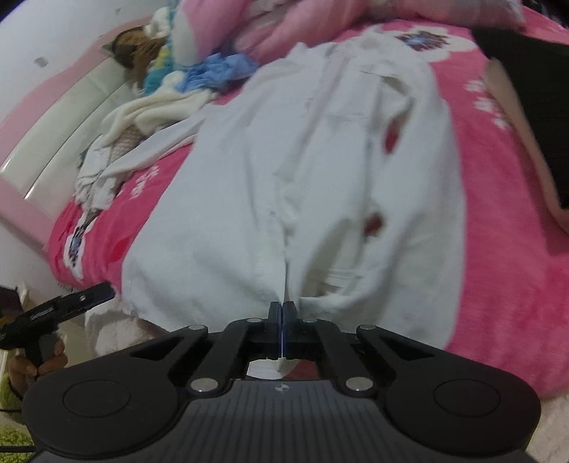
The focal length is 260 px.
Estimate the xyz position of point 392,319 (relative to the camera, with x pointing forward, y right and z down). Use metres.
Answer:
(0.128, 0.058, 0.040)

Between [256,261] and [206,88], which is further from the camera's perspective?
[206,88]

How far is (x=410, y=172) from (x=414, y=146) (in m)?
0.030

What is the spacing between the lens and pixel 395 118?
0.202 metres

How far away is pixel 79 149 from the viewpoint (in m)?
0.847

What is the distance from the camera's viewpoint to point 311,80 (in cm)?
39.1

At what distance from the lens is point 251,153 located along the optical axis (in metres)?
0.312

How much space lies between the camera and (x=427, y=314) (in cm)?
12.4

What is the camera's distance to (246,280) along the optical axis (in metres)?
0.177

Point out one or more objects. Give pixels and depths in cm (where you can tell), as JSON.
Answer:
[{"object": "white garment", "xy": [284, 160], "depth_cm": 25.9}, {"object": "dark garment", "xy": [533, 106]}]

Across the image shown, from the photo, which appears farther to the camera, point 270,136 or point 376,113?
point 270,136

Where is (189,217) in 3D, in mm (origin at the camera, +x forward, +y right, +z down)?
(286, -105, -30)

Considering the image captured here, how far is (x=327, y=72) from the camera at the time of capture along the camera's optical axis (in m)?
0.344

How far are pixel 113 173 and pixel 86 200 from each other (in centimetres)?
18.7

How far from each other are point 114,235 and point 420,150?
442 mm

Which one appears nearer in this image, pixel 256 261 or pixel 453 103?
pixel 256 261

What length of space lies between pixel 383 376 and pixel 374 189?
0.383 feet

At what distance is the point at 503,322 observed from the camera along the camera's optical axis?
10.7 cm
